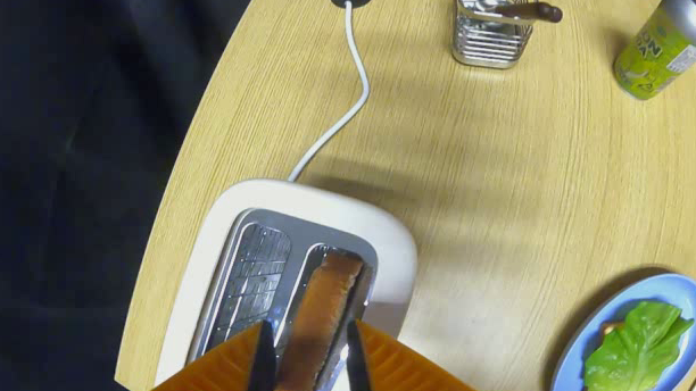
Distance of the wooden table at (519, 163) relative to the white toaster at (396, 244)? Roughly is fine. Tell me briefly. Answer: It's about 22 cm.
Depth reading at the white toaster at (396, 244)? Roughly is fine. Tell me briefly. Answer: The depth is 19 cm.
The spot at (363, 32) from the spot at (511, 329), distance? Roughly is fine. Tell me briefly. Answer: ~40 cm
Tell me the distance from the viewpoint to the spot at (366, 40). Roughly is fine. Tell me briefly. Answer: Maybe 40 cm.
